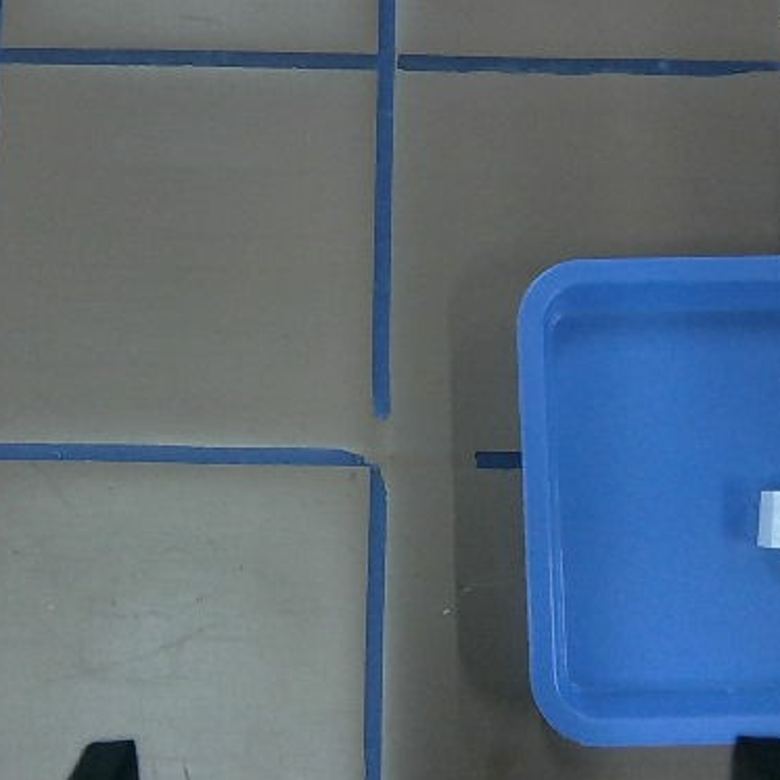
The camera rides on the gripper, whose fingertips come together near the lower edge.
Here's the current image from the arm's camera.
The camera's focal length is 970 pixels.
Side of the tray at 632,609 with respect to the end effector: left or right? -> Right
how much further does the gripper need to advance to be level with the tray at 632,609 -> About 38.3 cm
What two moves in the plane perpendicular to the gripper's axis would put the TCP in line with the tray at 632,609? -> Right: 14.0 cm, down: 10.3 cm
